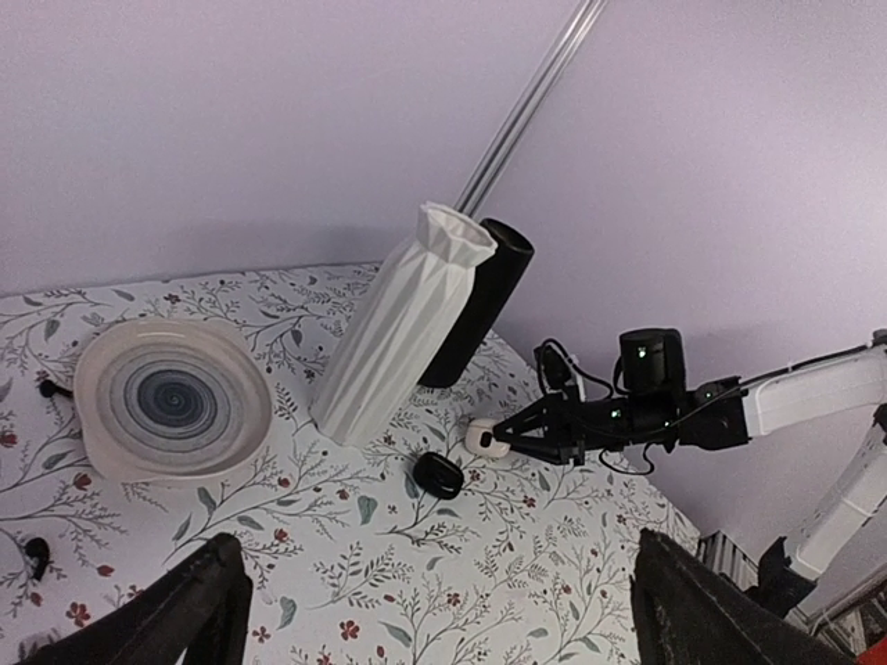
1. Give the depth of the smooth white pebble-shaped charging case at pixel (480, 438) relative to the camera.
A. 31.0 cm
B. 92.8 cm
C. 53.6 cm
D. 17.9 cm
C
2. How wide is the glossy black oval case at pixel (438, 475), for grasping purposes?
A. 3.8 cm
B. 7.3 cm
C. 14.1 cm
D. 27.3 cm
A
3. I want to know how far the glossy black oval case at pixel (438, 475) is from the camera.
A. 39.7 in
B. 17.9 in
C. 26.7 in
B
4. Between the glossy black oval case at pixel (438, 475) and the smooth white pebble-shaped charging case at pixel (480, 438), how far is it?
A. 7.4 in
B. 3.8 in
B
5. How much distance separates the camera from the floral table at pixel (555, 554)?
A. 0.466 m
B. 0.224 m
A
